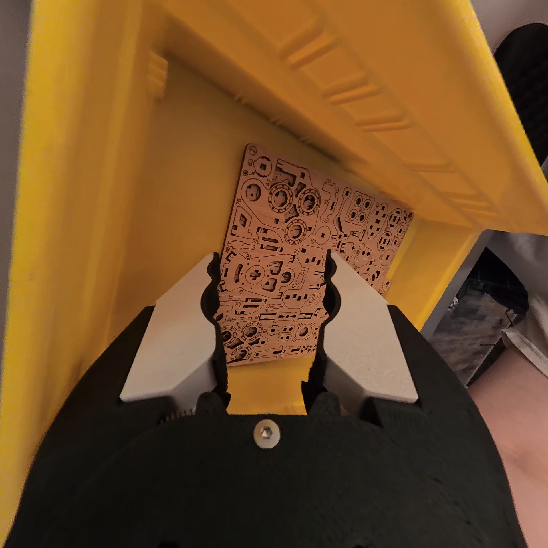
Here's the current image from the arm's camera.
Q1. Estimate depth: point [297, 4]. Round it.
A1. 6 centimetres

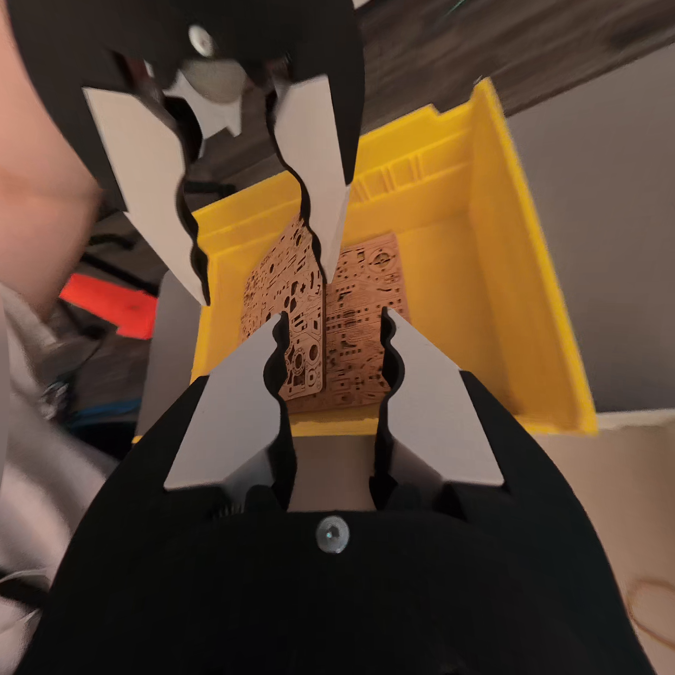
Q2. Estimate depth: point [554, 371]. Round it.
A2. 13 centimetres

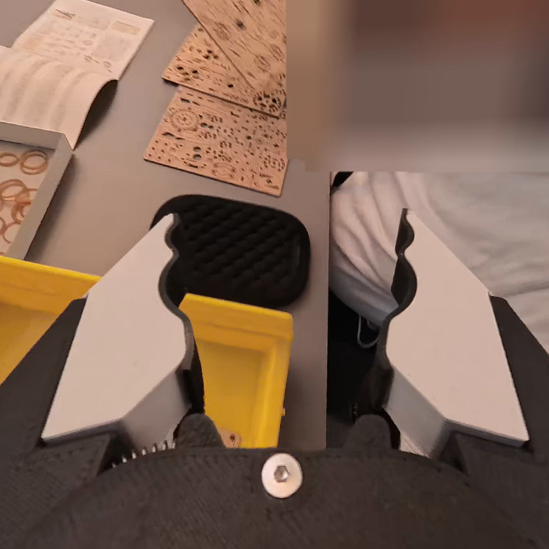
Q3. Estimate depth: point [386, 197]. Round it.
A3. 39 centimetres

